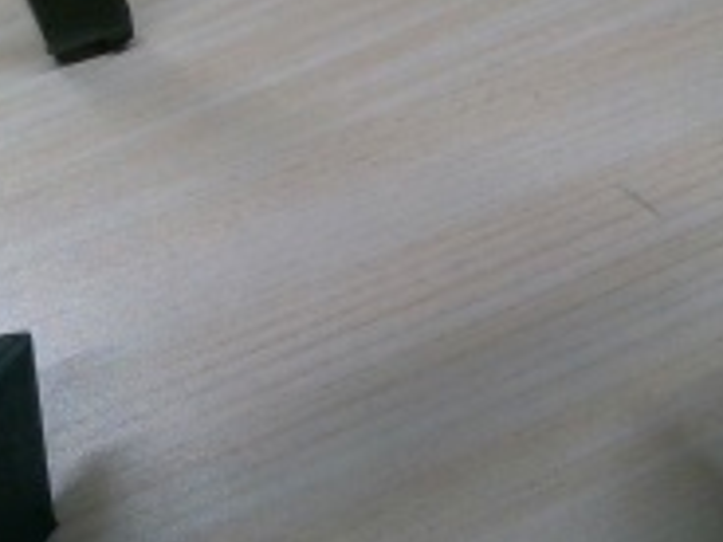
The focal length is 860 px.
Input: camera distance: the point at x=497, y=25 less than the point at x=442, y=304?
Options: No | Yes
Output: No
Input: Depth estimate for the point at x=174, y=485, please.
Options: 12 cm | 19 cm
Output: 12 cm
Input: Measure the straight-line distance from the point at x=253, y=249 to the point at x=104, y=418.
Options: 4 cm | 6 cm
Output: 4 cm
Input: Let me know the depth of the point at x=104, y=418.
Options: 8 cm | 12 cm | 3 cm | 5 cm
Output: 12 cm
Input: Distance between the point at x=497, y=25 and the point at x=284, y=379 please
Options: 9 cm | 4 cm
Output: 9 cm
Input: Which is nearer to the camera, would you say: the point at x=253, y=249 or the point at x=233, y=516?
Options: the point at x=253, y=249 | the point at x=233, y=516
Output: the point at x=233, y=516
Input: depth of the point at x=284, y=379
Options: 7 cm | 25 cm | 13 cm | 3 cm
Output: 13 cm
